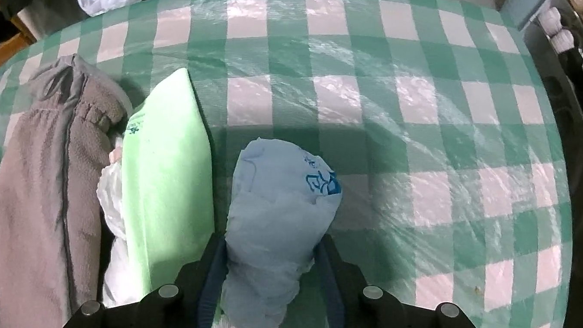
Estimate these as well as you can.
Give me the range from the camera to the pale green foam sheet at column 166, row 180.
A: 5 inches
B: 9 inches
=> A
Compared to 0.82 inches, is the light blue plastic bag at column 281, row 193 wider?
A: Yes
B: No
=> A
What is the distance between the camera and the light blue plastic bag at column 281, row 193?
A: 3 inches
B: 4 inches
=> B
Which is the closer of the two, the rolled grey fleece at column 43, row 190 or the green-checked tablecloth at column 411, row 111?
A: the green-checked tablecloth
B: the rolled grey fleece
=> B
